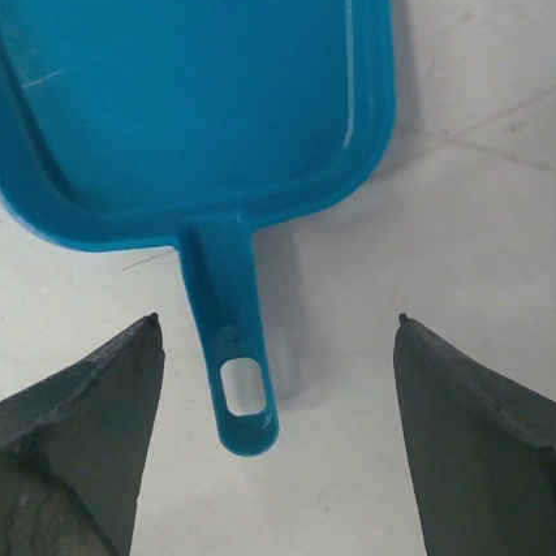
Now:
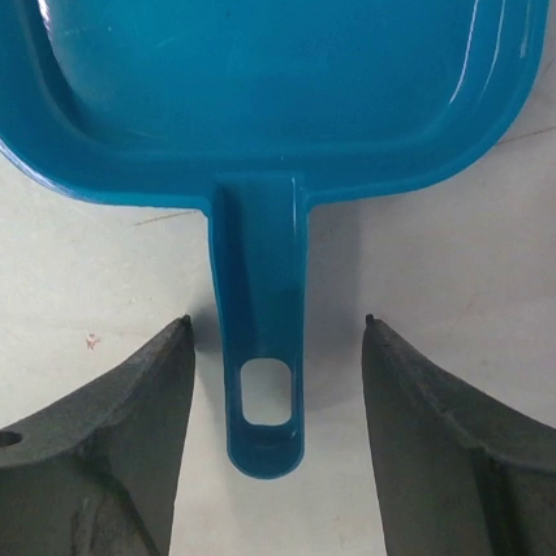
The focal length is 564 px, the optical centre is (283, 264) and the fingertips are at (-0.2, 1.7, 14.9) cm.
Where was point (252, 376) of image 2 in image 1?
[233, 378]
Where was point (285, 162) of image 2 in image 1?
[231, 204]
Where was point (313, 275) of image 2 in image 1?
[266, 287]
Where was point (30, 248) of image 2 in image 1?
[42, 300]
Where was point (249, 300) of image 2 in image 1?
[218, 312]
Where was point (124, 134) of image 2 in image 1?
[107, 201]
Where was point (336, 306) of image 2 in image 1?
[290, 311]
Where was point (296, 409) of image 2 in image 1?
[269, 397]
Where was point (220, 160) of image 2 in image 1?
[182, 210]
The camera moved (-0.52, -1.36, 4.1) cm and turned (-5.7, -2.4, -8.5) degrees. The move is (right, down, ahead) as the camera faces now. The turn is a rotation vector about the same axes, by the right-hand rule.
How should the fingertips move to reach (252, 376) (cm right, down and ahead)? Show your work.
Match in image 1: (233, 378)
Lens distortion: small
With the camera's turn undone = (233, 378) rotated by (5.7, 2.4, 8.5) degrees = (245, 314)
Parallax in y = 314 - 376 = -62 px
Pixels from centre = 314 - 264 = 50 px
Depth = (focal length × move down - pixels from centre × move ahead) / parallax = (564 × (-1.36) - 50 × 4.1) / (-62) = (-767.04 - 205) / (-62) = -972.04 / (-62) = 15.7 cm
Right of the camera = (x - centre x) × depth / focal length = (252 - 283) × 15.7 / 564 = -0.9 cm
Down from the camera = (y - centre y) × depth / focal length = (376 - 264) × 15.7 / 564 = 3.1 cm
Offset = (right, down, depth) - fingertips = (-0.9, 3.1, 15.7) - (-0.2, 1.7, 14.9) = (-0.7, 1.4, 0.8) cm
Is that point where the fingertips would close? maybe
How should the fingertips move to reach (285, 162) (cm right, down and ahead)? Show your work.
Match in image 1: (231, 204)
Lens distortion: small
With the camera's turn undone = (231, 204) rotated by (5.7, 2.4, 8.5) degrees = (268, 141)
Parallax in y = 141 - 162 = -21 px
Pixels from centre = 141 - 264 = -123 px
Depth = (focal length × move down - pixels from centre × move ahead) / parallax = (564 × (-1.36) - (-123) × 4.1) / (-21) = (-767.04 - (-504.3)) / (-21) = -262.74 / (-21) = 12.5 cm
Right of the camera = (x - centre x) × depth / focal length = (285 - 283) × 12.5 / 564 = 0.0 cm
Down from the camera = (y - centre y) × depth / focal length = (162 - 264) × 12.5 / 564 = -2.3 cm
Offset = (right, down, depth) - fingertips = (0.0, -2.3, 12.5) - (-0.2, 1.7, 14.9) = (0.2, -4.0, -2.4) cm
Is that point where the fingertips would close? no
